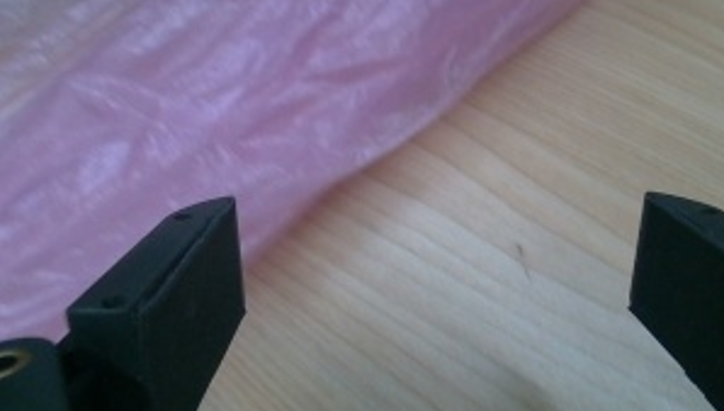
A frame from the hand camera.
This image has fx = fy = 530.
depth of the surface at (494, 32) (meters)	0.184
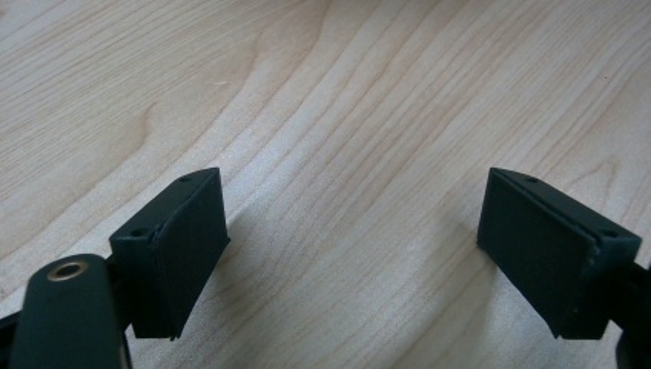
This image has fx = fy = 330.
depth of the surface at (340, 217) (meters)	0.107
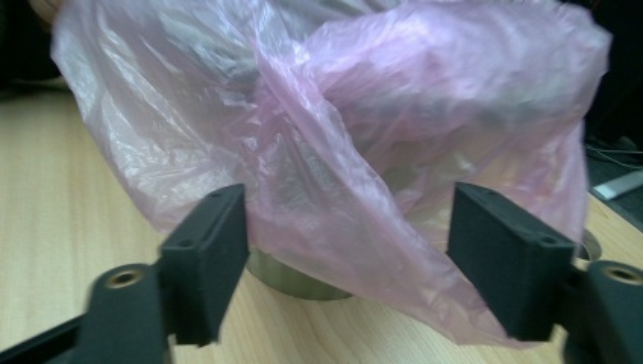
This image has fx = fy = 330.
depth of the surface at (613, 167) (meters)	1.529
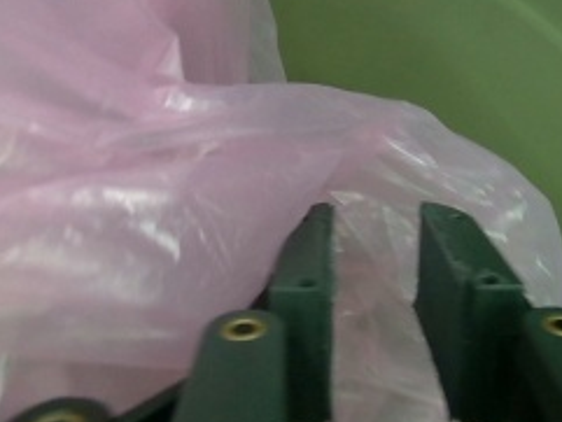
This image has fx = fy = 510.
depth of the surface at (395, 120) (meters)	0.127
